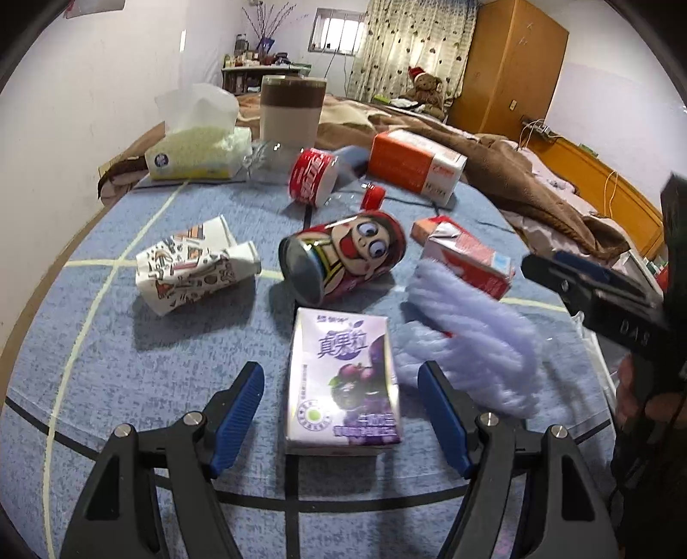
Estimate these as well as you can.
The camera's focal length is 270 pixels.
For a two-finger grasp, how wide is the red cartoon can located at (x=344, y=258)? about 4.5 centimeters
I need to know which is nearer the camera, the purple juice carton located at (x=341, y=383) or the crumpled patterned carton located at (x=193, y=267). the purple juice carton
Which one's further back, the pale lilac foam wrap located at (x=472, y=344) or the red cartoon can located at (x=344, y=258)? the red cartoon can
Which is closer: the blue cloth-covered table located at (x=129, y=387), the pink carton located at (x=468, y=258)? the blue cloth-covered table
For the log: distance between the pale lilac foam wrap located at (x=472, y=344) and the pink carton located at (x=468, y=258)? about 6.9 centimeters
